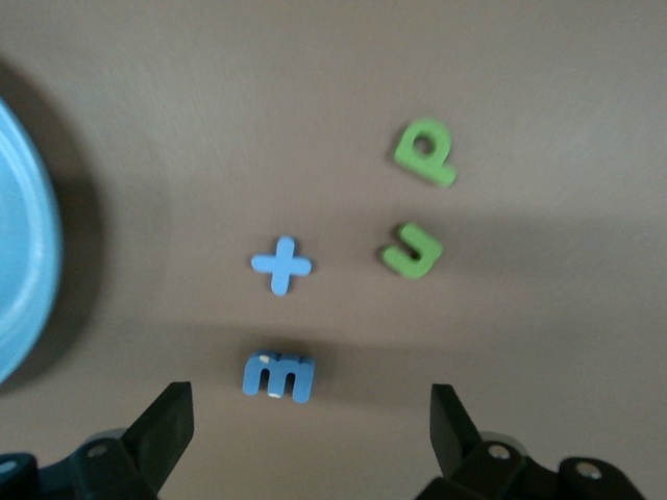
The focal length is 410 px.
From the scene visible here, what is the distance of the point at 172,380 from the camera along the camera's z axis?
0.728ft

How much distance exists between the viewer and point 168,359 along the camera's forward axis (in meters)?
0.22

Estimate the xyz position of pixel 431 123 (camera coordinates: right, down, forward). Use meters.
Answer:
(0.045, -0.063, 0.192)

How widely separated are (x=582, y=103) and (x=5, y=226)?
11.50 inches

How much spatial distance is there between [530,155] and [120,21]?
210mm

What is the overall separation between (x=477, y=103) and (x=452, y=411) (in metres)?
0.15

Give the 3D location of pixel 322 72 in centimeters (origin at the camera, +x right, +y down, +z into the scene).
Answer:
(-0.7, -8.8, 19.4)

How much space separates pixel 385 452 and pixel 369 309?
0.286 ft

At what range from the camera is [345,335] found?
8.63 inches

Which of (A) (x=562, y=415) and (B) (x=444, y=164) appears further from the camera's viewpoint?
(A) (x=562, y=415)

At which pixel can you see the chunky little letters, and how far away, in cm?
[422, 153], 20.2 cm

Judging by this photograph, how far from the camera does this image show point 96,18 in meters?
0.19

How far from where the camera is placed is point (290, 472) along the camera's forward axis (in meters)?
0.23

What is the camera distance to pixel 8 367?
190mm

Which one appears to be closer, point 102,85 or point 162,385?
point 102,85

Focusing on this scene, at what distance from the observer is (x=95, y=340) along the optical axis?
0.710 ft

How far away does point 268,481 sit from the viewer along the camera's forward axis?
235mm
